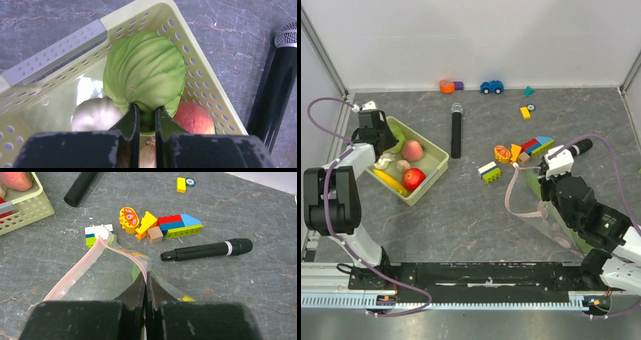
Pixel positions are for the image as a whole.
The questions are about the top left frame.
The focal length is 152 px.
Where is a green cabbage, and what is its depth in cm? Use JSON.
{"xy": [145, 70], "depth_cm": 11.6}
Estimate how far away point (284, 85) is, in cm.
23.8
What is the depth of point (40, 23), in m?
0.180
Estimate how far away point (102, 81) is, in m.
0.198
